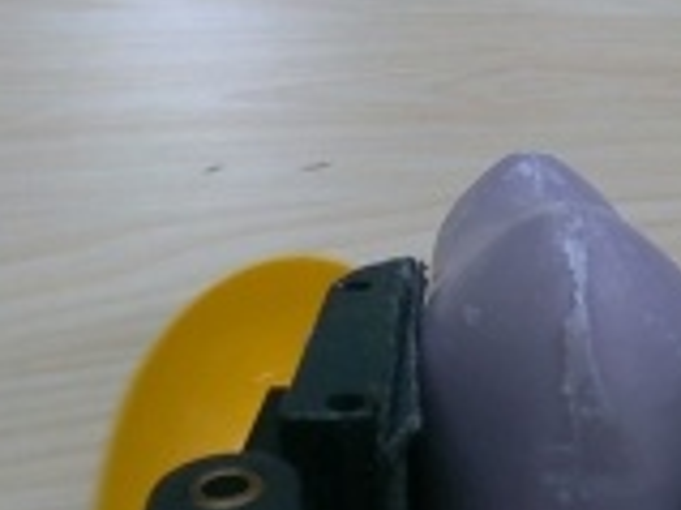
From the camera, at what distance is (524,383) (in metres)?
0.076

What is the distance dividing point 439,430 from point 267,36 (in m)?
0.299

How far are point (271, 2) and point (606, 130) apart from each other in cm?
14.1

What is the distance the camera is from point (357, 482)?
73mm

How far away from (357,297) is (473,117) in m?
0.258

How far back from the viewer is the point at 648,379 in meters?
0.076

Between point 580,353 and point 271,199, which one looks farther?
point 271,199

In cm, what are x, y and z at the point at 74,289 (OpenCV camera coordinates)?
(-7.3, 1.0, 27.8)

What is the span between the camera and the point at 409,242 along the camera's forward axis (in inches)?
11.73

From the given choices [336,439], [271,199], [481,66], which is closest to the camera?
[336,439]

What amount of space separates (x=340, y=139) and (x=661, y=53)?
152 mm

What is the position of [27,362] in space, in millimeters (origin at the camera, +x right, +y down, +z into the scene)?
(-81, 28, 261)

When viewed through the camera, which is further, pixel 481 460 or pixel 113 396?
pixel 113 396

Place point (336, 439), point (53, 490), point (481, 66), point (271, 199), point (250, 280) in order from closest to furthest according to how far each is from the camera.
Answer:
1. point (336, 439)
2. point (250, 280)
3. point (53, 490)
4. point (271, 199)
5. point (481, 66)

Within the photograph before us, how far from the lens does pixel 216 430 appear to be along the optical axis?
0.700ft

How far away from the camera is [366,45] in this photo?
0.365 meters

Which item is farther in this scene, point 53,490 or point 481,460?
point 53,490

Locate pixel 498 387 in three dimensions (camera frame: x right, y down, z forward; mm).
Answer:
(14, 11, 78)

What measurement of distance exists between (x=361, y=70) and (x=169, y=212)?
9.9 cm

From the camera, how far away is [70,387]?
256 mm

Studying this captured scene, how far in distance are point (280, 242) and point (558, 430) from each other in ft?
0.734

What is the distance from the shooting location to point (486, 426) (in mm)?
78

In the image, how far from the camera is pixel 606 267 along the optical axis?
79mm
